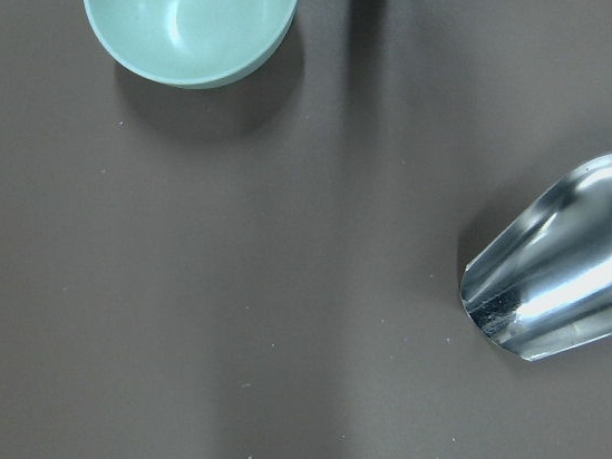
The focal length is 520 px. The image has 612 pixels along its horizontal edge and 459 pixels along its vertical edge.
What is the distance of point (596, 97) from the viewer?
332 millimetres

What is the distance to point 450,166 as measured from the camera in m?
0.339

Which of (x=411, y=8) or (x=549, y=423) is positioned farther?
(x=411, y=8)

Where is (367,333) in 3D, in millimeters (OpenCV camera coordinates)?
(40, 69, 340)

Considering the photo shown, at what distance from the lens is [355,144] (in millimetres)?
347

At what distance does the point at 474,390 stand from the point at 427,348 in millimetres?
39

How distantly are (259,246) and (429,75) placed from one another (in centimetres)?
16.3

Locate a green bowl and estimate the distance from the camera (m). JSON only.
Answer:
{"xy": [185, 17], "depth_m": 0.358}

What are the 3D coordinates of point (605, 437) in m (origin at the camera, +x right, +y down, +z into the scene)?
(0.188, 0.130, 0.321)

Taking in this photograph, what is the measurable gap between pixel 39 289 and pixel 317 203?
20.5 cm

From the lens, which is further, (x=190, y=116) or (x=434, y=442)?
(x=190, y=116)

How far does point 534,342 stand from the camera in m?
0.310

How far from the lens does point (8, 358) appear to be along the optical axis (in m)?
0.365

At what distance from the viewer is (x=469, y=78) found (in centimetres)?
34.1

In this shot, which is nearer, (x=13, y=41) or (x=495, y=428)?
(x=495, y=428)

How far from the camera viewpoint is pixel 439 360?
33.4 cm

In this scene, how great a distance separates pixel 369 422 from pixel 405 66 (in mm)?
238

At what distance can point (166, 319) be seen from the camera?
0.354 m
